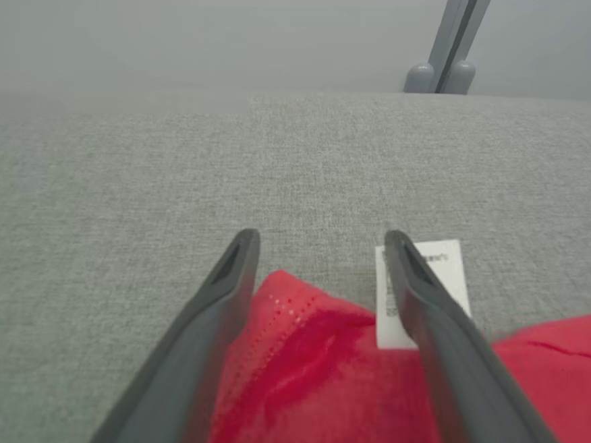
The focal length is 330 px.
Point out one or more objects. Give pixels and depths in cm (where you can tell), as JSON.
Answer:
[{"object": "white care label", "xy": [451, 267]}, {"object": "grey upright post", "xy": [451, 45], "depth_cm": 43.8}]

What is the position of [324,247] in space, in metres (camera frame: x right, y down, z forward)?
(0.012, 0.010, 0.134)

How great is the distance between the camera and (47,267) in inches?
5.26

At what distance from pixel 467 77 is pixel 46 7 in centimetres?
58.3

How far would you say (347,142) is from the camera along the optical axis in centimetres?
17.9

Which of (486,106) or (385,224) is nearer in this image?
(385,224)

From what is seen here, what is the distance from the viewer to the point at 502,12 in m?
0.408

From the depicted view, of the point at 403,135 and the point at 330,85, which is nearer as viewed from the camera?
the point at 403,135

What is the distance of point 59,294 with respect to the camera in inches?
4.97

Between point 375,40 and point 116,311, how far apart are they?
17.98 inches

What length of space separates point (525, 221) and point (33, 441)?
0.194 meters

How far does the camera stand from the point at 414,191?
0.501 feet

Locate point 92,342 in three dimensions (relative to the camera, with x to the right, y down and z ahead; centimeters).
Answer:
(-6.6, 4.0, 11.5)

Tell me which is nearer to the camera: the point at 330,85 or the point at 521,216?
the point at 521,216

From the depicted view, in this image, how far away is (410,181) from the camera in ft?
0.516

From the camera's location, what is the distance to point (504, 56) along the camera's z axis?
45.4 cm

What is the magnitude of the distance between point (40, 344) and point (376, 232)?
12.6 cm

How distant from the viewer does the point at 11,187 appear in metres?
0.162
